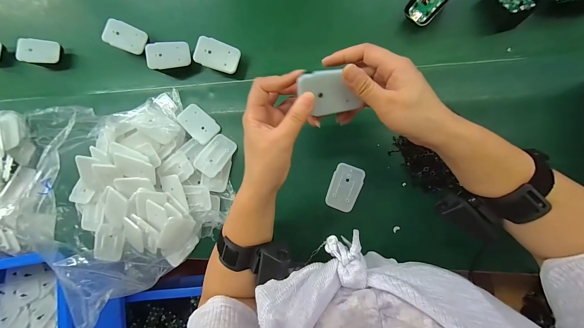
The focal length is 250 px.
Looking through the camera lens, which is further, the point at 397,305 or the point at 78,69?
the point at 78,69

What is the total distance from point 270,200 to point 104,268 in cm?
32.6

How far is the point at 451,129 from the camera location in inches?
8.75

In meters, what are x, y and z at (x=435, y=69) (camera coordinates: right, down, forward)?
(0.207, -0.137, 0.355)

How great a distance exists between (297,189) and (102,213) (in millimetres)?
340

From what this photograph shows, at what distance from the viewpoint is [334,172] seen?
1.252ft

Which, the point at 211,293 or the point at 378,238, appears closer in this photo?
the point at 211,293

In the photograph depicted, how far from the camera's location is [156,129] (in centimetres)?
38.4

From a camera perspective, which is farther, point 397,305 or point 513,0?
point 513,0

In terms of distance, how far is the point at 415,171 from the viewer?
36.2 centimetres

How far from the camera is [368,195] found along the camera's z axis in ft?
1.230

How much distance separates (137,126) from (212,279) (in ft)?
0.851

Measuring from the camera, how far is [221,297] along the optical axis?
29.6cm

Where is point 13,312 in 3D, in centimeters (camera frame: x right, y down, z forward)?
(-60.5, 32.3, 53.3)

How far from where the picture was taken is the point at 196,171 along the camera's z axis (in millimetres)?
404

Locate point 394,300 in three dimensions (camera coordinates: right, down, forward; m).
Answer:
(0.089, 0.118, 0.213)

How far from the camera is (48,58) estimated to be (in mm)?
445

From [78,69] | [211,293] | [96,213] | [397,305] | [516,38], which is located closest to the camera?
[397,305]

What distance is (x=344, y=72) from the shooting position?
0.737 feet

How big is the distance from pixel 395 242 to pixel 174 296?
585mm

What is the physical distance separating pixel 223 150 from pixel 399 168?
27.9cm

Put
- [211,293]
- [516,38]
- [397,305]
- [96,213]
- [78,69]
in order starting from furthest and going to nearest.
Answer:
[78,69]
[96,213]
[516,38]
[211,293]
[397,305]

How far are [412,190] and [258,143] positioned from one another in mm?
252
